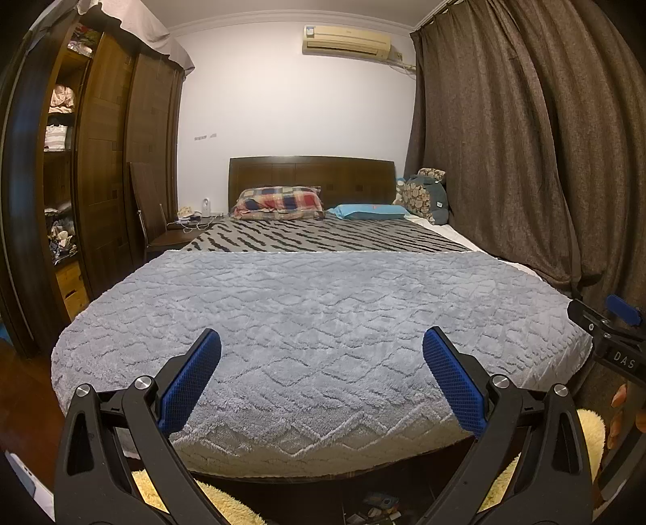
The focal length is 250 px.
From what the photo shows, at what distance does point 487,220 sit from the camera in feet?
3.809

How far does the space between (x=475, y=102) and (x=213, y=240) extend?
70.25 inches

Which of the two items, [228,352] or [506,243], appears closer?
[228,352]

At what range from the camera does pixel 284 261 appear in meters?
0.862

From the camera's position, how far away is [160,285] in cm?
60.8

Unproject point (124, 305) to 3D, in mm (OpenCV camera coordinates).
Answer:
(-500, 114, 472)

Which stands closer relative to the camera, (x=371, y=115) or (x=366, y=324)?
(x=366, y=324)

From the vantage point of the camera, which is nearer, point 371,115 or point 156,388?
point 156,388

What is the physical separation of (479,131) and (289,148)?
5.047ft

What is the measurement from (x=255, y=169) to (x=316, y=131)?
630 mm

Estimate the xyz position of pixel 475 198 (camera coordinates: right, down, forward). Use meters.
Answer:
(0.925, -0.374, 1.279)

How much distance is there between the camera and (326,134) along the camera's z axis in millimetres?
2019

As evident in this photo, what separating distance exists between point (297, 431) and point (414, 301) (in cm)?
42.3

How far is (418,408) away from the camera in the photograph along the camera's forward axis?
0.311 meters

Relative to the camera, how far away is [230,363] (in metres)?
0.362

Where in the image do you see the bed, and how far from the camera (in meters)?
(323, 323), 0.505 meters

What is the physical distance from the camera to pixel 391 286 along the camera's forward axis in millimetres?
679

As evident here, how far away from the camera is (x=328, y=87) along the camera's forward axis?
1.870m
